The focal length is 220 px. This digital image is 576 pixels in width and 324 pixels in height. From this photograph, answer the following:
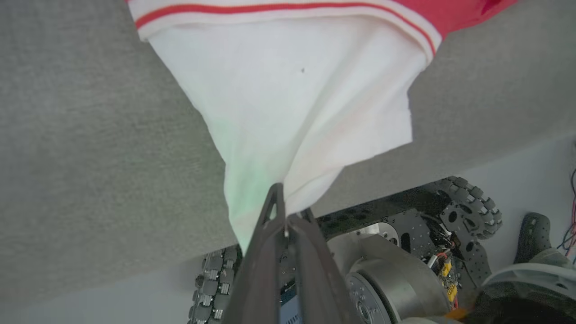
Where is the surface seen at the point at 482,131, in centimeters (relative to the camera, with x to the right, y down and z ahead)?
(16.9, -1.9, 18.2)

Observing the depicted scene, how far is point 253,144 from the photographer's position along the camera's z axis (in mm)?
122

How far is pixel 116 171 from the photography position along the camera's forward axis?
0.430 feet

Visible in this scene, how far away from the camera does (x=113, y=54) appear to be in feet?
0.385

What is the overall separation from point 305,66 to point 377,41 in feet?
0.150

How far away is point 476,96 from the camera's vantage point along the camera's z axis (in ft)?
0.563

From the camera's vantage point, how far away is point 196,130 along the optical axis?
5.34 inches

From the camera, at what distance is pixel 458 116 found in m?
0.173

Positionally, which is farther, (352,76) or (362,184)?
(362,184)

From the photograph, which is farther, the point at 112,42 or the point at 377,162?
the point at 377,162

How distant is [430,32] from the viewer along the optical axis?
0.427 feet

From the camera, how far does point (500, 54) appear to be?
0.167 meters

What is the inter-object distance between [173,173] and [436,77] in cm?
19.6

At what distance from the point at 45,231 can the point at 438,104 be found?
28.2cm

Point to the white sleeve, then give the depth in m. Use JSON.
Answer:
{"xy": [297, 99], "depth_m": 0.119}

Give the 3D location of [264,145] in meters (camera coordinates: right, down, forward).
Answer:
(-0.011, -0.005, 0.121)

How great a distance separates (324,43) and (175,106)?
92 millimetres
